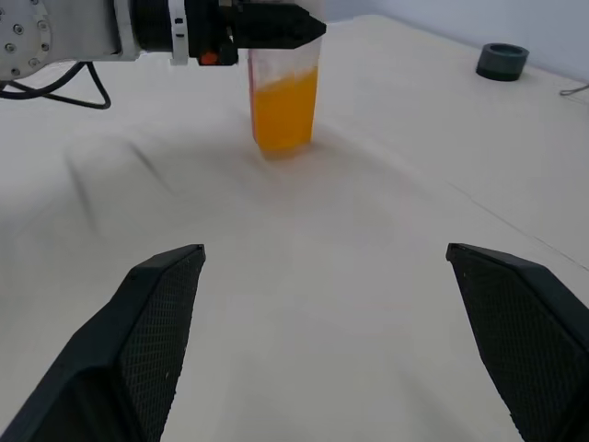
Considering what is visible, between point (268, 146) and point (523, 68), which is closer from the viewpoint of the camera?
point (268, 146)

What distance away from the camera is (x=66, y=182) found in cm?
32.1

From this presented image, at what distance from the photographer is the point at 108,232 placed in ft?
0.90

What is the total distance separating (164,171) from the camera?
337 mm

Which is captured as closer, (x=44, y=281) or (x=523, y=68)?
(x=44, y=281)

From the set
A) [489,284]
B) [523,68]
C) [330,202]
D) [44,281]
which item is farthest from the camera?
[523,68]

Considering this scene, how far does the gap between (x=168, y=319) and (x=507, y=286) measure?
7.1cm

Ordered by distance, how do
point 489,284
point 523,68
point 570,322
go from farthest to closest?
point 523,68
point 489,284
point 570,322

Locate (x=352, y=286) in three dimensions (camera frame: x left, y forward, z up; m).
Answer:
(-0.041, 0.242, -0.043)

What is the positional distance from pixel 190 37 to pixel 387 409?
0.888ft

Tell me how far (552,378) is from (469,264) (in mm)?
33

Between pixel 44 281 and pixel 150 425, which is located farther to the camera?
pixel 44 281

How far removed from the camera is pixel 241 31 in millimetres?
275

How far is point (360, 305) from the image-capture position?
230 mm

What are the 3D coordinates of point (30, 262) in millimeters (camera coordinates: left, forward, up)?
(182, 251, -29)

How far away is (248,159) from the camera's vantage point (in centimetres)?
35.7

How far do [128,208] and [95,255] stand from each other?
53 mm

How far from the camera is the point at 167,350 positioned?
0.07m

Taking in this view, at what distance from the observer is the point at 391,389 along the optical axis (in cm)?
18.2

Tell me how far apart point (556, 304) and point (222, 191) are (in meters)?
0.28

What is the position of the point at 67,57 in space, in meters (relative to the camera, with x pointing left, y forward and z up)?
(0.153, 0.245, 0.112)

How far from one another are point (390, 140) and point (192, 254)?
13.45 inches

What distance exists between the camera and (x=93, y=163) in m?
0.34
